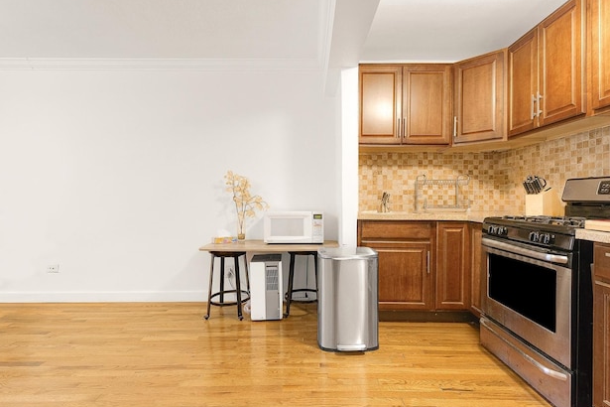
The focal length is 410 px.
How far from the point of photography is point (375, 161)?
384cm

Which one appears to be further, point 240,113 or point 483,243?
point 240,113

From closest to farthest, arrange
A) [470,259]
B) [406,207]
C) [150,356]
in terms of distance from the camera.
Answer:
[150,356], [470,259], [406,207]

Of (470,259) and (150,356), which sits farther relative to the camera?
(470,259)

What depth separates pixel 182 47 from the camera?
365cm

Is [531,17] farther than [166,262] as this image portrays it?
No

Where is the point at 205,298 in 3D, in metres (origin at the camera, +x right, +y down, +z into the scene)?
(-0.96, 0.92, 3.97)

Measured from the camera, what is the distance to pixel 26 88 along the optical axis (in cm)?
397

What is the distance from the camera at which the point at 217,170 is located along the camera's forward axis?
4.00 meters

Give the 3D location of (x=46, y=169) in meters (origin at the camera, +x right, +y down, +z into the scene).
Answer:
(-2.51, -0.33, 3.98)

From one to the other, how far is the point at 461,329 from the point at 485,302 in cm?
59

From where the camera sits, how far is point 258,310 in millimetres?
3297

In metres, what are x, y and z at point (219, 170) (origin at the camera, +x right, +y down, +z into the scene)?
(-0.84, -0.33, 4.00)

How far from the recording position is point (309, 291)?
383 cm

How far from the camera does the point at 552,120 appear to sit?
2.54 metres

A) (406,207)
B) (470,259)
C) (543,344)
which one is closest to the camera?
(543,344)

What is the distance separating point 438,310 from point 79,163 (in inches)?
140

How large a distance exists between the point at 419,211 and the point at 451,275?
2.44 feet

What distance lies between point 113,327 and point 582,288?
10.2ft

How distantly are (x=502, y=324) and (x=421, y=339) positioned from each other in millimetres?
644

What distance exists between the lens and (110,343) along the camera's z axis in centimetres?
283

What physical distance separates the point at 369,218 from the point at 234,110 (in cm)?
178

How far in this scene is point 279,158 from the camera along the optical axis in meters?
4.00
